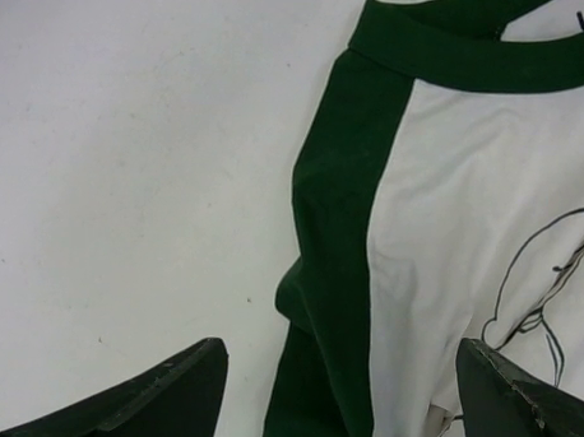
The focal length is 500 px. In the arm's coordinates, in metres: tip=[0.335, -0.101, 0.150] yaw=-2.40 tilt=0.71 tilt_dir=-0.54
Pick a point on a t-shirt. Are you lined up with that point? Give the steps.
T-shirt: at (489, 129)
Where the gripper would land if lowered vertically: (402, 277)
Error right in the picture ≈ 0.041 m
Error up in the picture ≈ 0.076 m
Picture right, in the arm's axes = (cos(yaw), sin(yaw)) = (cos(-2.40), sin(-2.40)) = (-0.737, -0.675)
Picture up, in the arm's axes = (-sin(yaw), cos(yaw)) = (0.675, -0.737)
Move = error right · picture right + error up · picture up = 0.041 · (-0.737, -0.675) + 0.076 · (0.675, -0.737) = (0.021, -0.084) m
Target = tip + move = (0.335, -0.101) + (0.021, -0.084) = (0.356, -0.185) m
Distance to move = √(0.021² + (-0.084)²) = 0.087 m
Lined up (within 0.02 m)? 0.087 ≥ 0.02, so no
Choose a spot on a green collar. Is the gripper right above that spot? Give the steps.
Green collar: at (440, 42)
Where the gripper would land if lowered vertically: (402, 277)
Error right in the picture ≈ 0.016 m
Error up in the picture ≈ 0.117 m
Picture right, in the arm's axes = (cos(yaw), sin(yaw)) = (cos(-2.40), sin(-2.40)) = (-0.737, -0.675)
Picture up, in the arm's axes = (-sin(yaw), cos(yaw)) = (0.675, -0.737)
Move = error right · picture right + error up · picture up = 0.016 · (-0.737, -0.675) + 0.117 · (0.675, -0.737) = (0.067, -0.097) m
Target = tip + move = (0.335, -0.101) + (0.067, -0.097) = (0.402, -0.198) m
Distance to move = √(0.067² + (-0.097)²) = 0.118 m
Lined up (within 0.02 m)? 0.118 ≥ 0.02, so no
